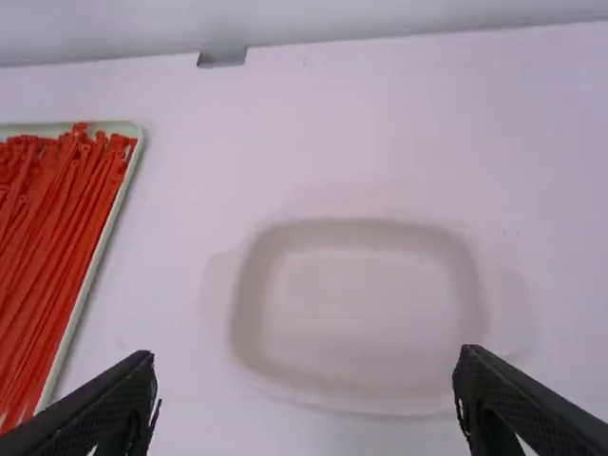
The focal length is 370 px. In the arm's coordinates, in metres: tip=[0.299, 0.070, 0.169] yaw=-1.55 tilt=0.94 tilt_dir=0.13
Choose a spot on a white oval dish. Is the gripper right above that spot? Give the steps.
White oval dish: at (355, 304)
Where the gripper would land: (350, 403)
Offset right in the image ≈ 0.007 m
Offset up in the image ≈ 0.075 m
Image right, in the arm's axes = (cos(yaw), sin(yaw)) = (cos(-1.55), sin(-1.55)) = (0.021, -1.000)
Image up, in the arm's axes = (-sin(yaw), cos(yaw)) = (1.000, 0.021)
Move = offset right × image right + offset up × image up = 0.007 × (0.021, -1.000) + 0.075 × (1.000, 0.021) = (0.075, -0.005) m
Goal = tip + move = (0.299, 0.070) + (0.075, -0.005) = (0.374, 0.065) m
Distance to move = √(0.075² + (-0.005)²) = 0.075 m
Lined up (within 0.02 m)? 0.075 ≥ 0.02, so no
